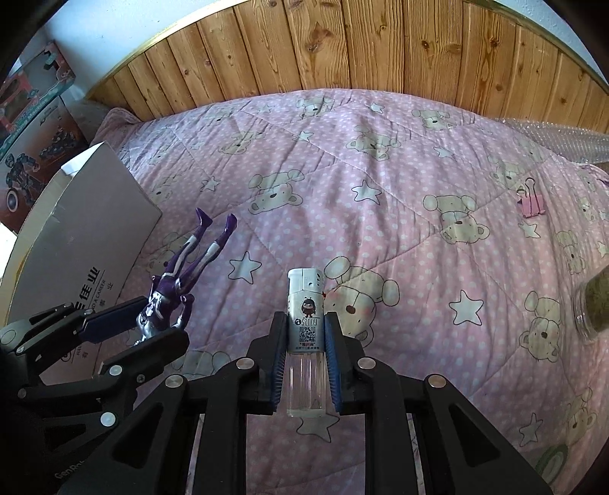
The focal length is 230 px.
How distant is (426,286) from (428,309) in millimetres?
18

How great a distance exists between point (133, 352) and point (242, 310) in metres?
0.092

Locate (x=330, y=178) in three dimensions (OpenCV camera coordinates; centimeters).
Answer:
(2.6, -7.8, 22.0)

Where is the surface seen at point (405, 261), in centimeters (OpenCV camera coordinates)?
(7.6, 0.3, 16.5)

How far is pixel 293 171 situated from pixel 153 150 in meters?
0.330

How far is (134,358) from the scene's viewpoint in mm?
81

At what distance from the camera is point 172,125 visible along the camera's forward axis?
40.0 cm

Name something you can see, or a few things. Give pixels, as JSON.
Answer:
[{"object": "clear lighter", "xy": [306, 335]}]

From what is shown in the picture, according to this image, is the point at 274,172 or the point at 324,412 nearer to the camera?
the point at 324,412

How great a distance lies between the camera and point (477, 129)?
0.234 metres

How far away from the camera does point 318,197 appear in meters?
0.210

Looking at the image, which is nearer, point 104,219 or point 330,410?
point 330,410

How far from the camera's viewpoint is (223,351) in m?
0.154

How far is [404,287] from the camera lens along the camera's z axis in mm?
155

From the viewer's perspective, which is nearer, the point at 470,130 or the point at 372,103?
the point at 470,130

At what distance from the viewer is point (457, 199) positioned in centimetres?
18.4

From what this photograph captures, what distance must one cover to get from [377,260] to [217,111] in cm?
41.4

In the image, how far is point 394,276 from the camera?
161 mm
